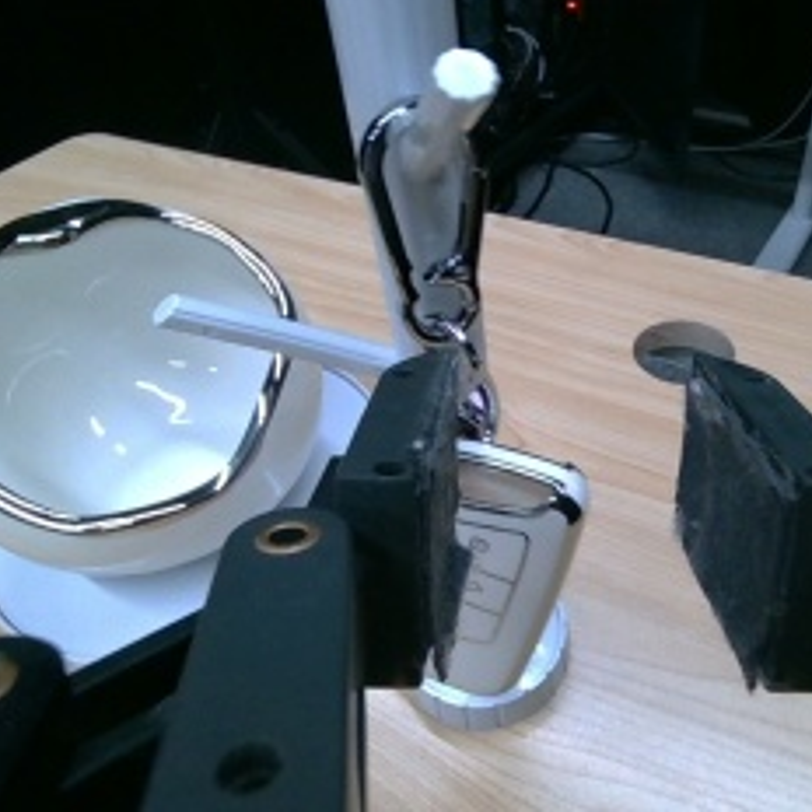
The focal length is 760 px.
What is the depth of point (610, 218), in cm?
173.7
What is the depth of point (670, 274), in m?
0.429
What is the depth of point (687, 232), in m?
1.670
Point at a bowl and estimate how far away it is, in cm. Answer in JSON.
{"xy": [110, 435], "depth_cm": 30.3}
